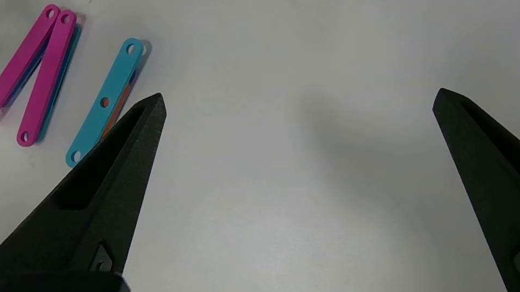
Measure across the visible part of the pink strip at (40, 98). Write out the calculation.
True span ≈ 12.8 cm
Edge pixels: (24, 146), (70, 11)
Span in the image = √((70 - 24)² + (146 - 11)²) = 143 px
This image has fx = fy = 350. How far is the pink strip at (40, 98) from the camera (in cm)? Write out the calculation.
Depth = focal length × true span / span in the image = 350 × 12.8 / 143 = 31.3 cm
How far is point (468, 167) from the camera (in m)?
0.10
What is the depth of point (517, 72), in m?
0.23
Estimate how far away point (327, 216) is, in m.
0.24
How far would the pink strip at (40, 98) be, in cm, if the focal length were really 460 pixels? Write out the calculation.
Depth = focal length × true span / span in the image = 460 × 12.8 / 143 = 41.2 cm
